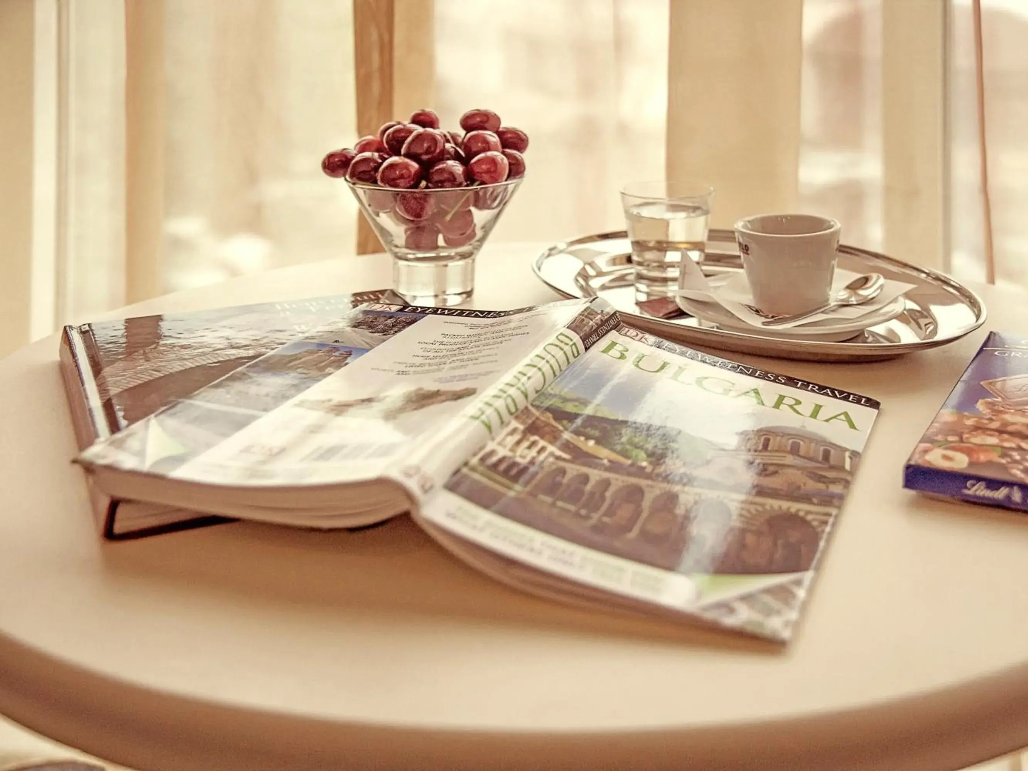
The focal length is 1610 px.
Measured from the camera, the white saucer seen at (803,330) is seventy-six centimetres away.
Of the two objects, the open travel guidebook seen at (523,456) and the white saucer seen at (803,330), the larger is the open travel guidebook.
